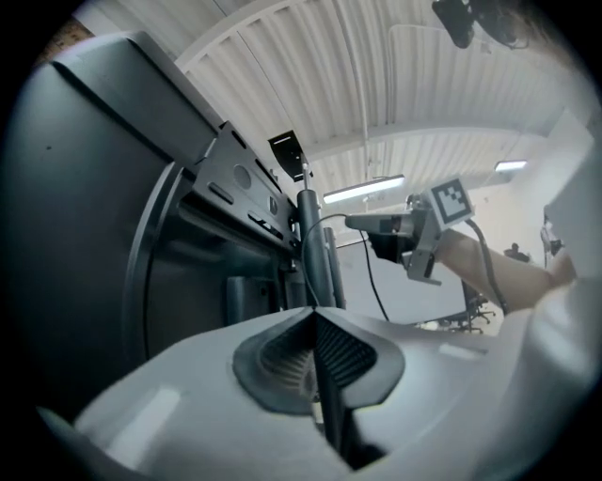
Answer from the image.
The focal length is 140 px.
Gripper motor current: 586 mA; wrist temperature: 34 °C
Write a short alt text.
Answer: Fisheye view past a gripper's jaws toward dark equipment, a person's arm and a ribbed ceiling.
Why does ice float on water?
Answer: Ice is less dense than liquid water, because water expands when it freezes.
Tell me how far into the scene the pole at <309, 245> sits, measured from the camera.
Answer: about 248 mm
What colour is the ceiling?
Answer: White
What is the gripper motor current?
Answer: 586 mA
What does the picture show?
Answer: A wide-angle view from a gripper in a bright room, with a large dark piece of equipment on the left and a bare arm by a device bearing a black-and-white square marker on the right.
